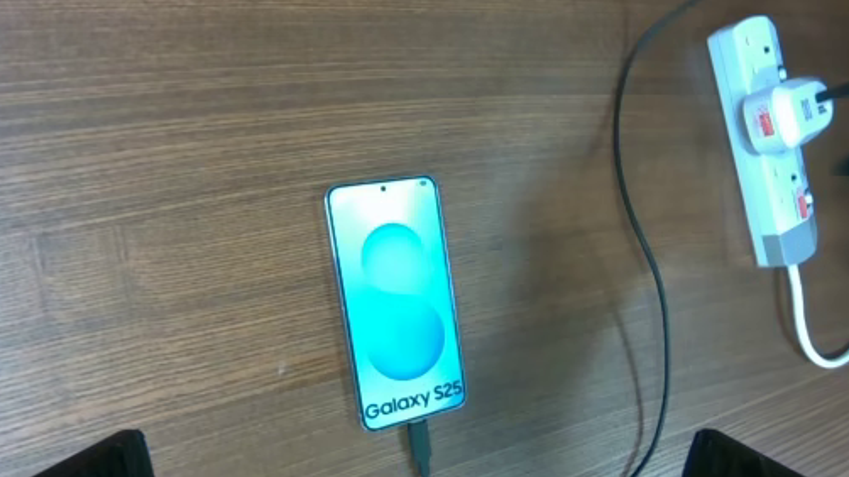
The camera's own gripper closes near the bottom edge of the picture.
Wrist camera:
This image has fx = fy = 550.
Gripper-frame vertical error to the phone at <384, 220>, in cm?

It's 4.7 centimeters down.

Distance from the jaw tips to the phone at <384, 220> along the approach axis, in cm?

Approx. 23.3 centimeters.

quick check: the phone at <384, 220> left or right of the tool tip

The answer is left.

